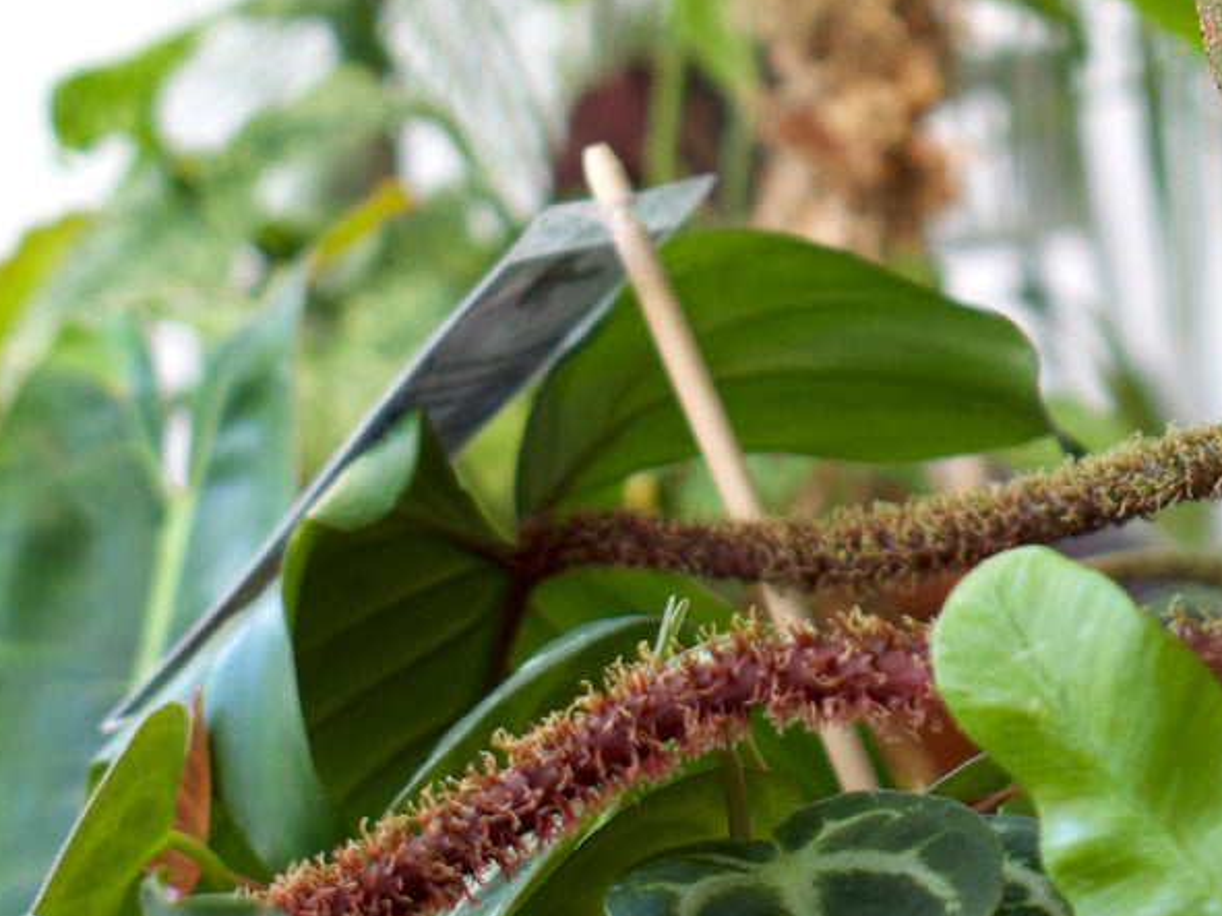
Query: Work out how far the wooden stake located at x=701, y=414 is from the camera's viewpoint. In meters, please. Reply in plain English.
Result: The camera is separated from the wooden stake located at x=701, y=414 by 0.781 meters.
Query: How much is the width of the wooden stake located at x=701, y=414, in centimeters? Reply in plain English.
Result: To grasp the wooden stake located at x=701, y=414, the gripper must open about 0.9 centimeters.
